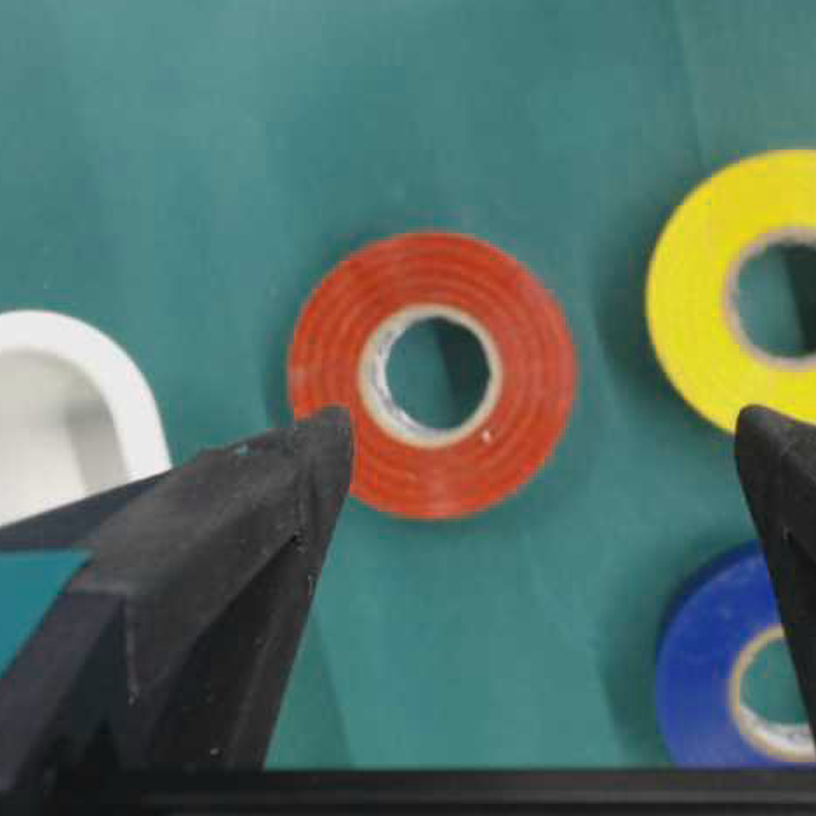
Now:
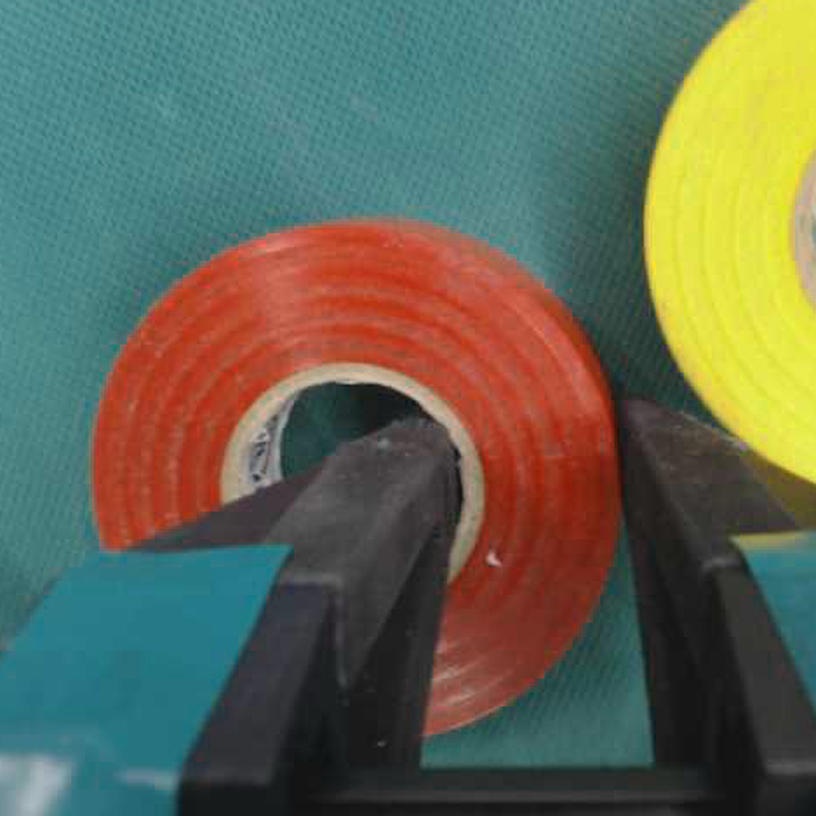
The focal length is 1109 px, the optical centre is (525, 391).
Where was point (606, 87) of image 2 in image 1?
[634, 212]
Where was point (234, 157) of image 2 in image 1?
[428, 223]
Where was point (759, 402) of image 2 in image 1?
[699, 378]
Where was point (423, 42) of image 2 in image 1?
[541, 177]
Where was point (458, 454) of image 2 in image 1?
moved
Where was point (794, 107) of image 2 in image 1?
[730, 229]
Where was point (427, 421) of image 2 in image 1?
moved
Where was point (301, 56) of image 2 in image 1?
[475, 175]
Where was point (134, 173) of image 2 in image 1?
[371, 225]
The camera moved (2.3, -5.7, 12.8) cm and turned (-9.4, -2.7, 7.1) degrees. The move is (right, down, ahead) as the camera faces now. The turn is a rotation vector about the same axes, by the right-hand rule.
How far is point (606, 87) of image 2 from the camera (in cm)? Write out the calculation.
In image 1: (634, 212)
Lens distortion: small
With the camera's turn undone = (634, 212) rotated by (9.4, 2.7, -7.1) degrees = (657, 1)
Disparity in y = 1 − 87 = -86 px
Pixels from centre = 1 − 391 = -390 px
Depth = (focal length × move down − pixels from centre × move ahead) / disparity = (1109 × (-5.7) − (-390) × 12.8) / (-86) = (-6321.3 − (-4992)) / (-86) = -1329.3 / (-86) = 15.5 cm
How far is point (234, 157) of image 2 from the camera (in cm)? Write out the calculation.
In image 1: (428, 223)
Lens distortion: small
With the camera's turn undone = (428, 223) rotated by (9.4, 2.7, -7.1) degrees = (445, 43)
Disparity in x = 445 − 234 = 211 px
Pixels from centre = 445 − 525 = -80 px
Depth = (focal length × move right − pixels from centre × move ahead) / disparity = (1109 × 2.3 − (-80) × 12.8) / 211 = (2550.7 − (-1024)) / 211 = 3574.7 / 211 = 16.9 cm
